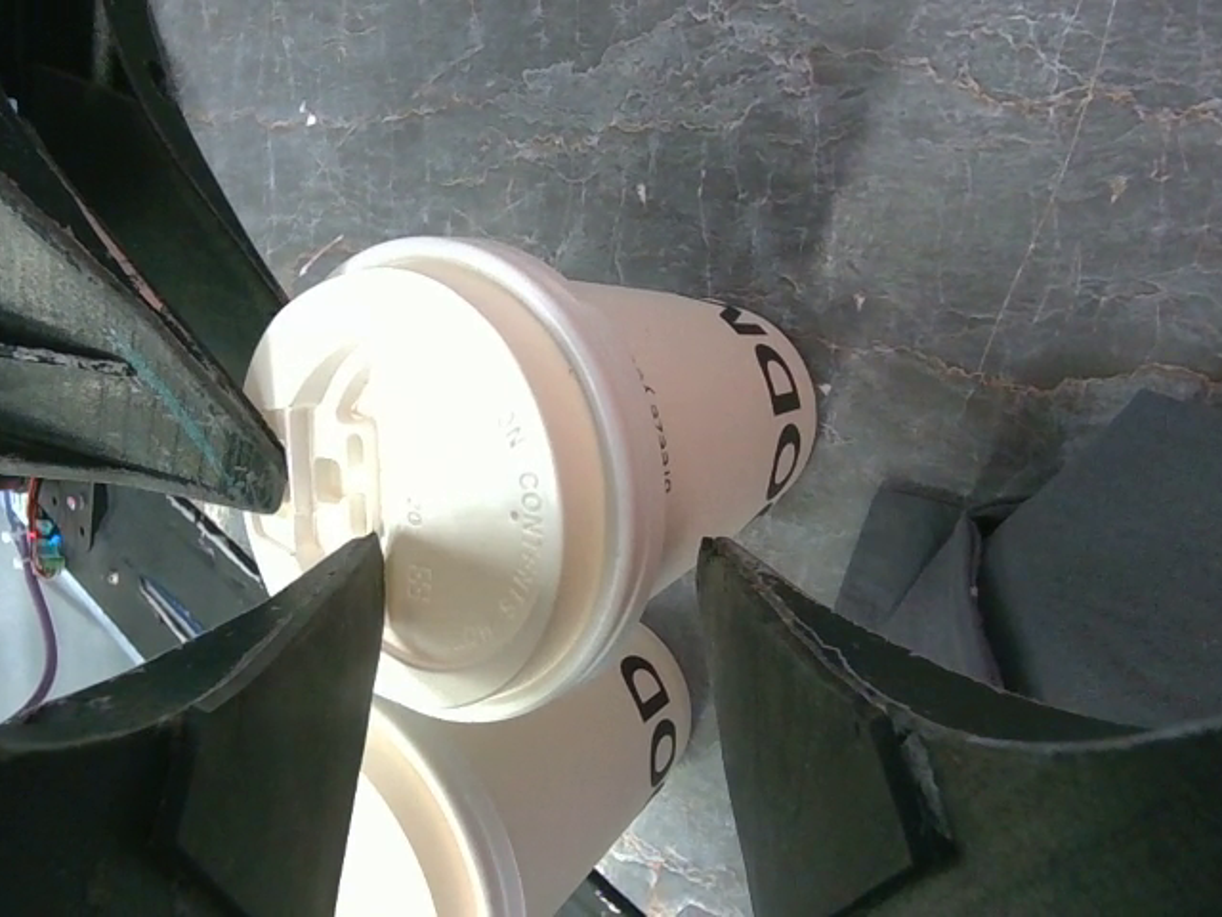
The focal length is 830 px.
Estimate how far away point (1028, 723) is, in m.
0.068
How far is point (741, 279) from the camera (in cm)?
23.0
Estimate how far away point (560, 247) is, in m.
0.266
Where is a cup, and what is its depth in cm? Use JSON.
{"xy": [533, 421], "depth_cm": 12.2}
